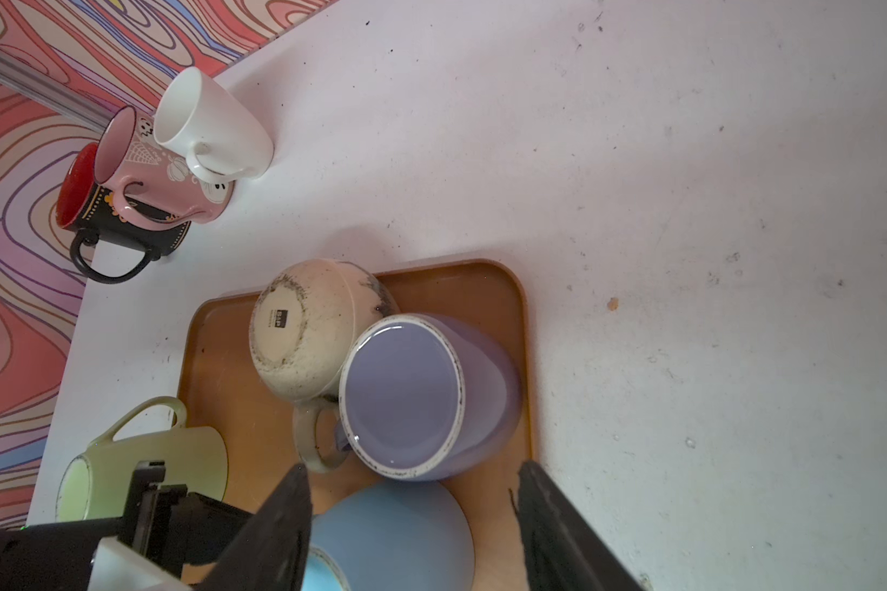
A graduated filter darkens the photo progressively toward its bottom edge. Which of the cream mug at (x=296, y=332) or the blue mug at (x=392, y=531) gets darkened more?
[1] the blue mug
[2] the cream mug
1

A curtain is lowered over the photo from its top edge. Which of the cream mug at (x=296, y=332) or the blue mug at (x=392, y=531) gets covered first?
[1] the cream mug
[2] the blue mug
1

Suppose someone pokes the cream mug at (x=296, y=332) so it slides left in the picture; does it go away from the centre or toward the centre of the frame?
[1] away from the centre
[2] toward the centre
1

